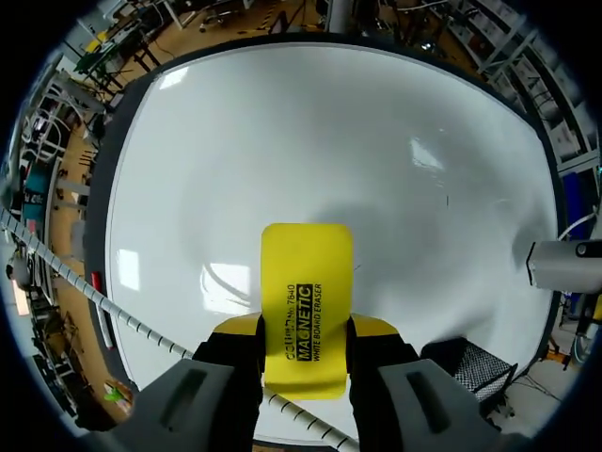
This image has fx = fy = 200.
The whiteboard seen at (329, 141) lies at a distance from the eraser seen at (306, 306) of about 0.156 m.
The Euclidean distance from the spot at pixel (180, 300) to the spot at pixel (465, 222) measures 0.327 m.
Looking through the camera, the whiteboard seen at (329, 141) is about 0.181 m away.
